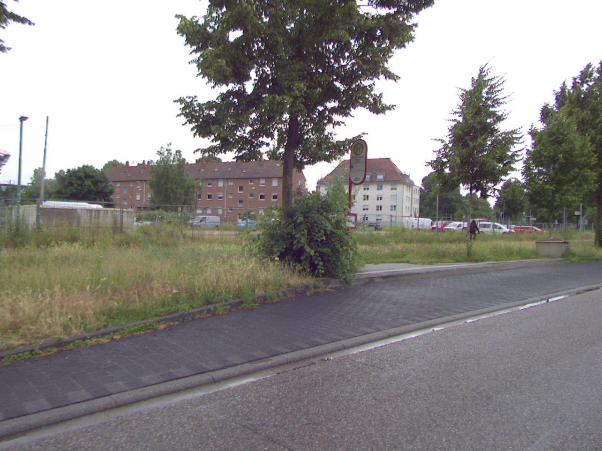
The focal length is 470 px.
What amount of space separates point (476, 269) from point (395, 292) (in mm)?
6513

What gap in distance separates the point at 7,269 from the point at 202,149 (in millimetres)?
4696

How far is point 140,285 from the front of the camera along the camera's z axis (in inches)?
278

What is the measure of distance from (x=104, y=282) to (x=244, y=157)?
4248 mm

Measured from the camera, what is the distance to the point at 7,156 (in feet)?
217

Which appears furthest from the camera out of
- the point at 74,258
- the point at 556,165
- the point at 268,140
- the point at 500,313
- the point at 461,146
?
the point at 556,165

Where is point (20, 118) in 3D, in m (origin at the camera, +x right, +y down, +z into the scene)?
(-9.79, -3.62, 15.34)

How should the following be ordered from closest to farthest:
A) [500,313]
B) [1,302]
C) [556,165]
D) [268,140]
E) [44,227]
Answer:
[1,302], [500,313], [268,140], [44,227], [556,165]

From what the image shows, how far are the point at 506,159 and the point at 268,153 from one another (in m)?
11.2

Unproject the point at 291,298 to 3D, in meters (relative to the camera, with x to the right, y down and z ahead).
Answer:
(-0.18, 1.29, 8.57)

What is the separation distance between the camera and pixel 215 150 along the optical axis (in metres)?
10.6

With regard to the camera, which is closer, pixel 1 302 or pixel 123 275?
pixel 1 302

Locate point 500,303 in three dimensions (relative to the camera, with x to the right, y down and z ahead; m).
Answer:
(3.79, 1.45, 9.44)

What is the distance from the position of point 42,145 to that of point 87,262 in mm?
31863

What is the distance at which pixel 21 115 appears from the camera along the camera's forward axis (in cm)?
1508

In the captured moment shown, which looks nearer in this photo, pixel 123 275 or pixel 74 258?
pixel 123 275

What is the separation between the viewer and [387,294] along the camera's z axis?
967cm

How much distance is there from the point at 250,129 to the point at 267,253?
2.89 m

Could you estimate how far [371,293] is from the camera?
9.64 metres

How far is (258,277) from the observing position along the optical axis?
8.85m

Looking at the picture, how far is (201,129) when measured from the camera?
9.70m

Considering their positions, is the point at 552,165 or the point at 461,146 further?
the point at 552,165

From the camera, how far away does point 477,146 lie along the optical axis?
60.3 ft
